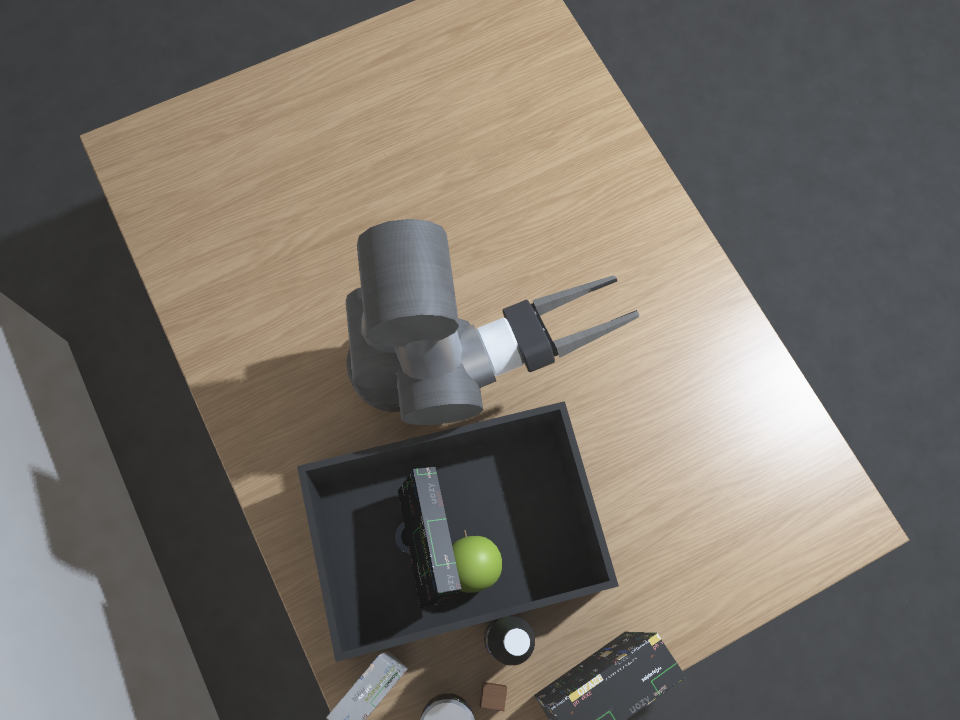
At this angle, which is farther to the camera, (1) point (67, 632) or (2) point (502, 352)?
(1) point (67, 632)

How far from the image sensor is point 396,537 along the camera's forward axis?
124.9 cm

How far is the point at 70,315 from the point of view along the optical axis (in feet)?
6.825

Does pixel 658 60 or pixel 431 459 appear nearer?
pixel 431 459

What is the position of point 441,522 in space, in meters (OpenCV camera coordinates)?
(-0.052, 0.220, 1.169)

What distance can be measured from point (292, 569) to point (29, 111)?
163.3 centimetres

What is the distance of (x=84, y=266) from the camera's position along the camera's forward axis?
6.949 feet

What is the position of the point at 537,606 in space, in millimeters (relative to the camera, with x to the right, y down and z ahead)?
(75, 323, 1133)

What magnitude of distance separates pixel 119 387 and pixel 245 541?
0.479 meters

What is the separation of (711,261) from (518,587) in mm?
610

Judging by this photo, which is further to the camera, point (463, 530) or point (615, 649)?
point (463, 530)

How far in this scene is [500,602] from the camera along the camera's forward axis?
1.245m

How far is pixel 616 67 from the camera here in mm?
2337

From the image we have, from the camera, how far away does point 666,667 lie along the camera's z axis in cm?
103.6

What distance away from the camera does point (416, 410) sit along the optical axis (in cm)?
111.0

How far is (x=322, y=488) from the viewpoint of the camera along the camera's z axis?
128.5 cm

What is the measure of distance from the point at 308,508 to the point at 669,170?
81.6 centimetres

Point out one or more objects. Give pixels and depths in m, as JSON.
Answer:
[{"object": "box", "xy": [369, 689], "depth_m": 1.038}, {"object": "block", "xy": [493, 696], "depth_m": 1.173}]
